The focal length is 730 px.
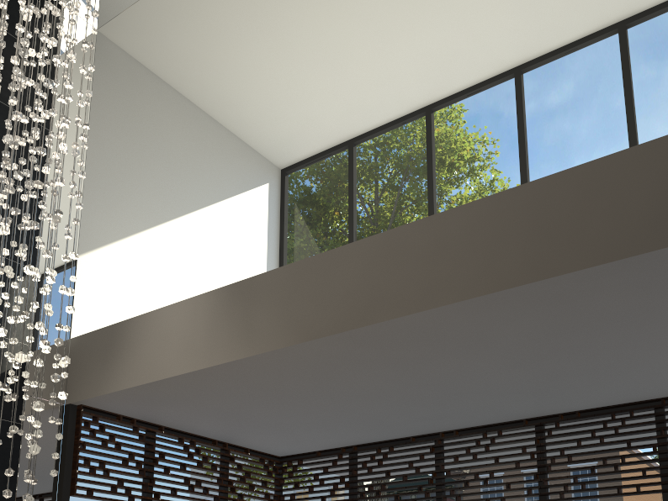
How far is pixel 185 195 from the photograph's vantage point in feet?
22.5

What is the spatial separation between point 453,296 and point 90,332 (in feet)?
9.44

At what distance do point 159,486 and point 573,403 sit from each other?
3170 mm

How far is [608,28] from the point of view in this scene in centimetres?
646

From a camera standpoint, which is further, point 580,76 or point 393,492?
point 580,76

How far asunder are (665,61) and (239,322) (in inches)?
156

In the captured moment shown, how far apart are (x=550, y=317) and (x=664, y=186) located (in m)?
0.83

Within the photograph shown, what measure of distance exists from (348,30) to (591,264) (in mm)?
3919

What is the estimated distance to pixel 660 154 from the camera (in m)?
3.22

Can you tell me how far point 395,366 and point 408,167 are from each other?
3.21m

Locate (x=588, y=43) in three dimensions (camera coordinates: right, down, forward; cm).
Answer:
(208, -163, 655)

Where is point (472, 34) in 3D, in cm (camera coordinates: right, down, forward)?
(113, -169, 656)

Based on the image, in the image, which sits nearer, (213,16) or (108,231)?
(108,231)

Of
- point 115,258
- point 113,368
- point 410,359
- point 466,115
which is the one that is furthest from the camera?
point 466,115

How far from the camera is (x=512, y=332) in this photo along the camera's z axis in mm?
3845

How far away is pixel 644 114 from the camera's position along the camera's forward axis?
5974 mm

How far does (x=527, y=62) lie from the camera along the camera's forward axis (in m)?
6.82

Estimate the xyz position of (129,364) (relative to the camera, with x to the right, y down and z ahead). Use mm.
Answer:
(-1357, 742, 4833)

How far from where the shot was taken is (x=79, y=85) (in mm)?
6229

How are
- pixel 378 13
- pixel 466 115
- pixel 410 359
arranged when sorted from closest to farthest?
pixel 410 359
pixel 378 13
pixel 466 115

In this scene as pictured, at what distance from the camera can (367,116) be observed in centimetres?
746

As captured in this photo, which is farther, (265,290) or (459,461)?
(459,461)

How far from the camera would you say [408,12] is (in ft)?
20.9
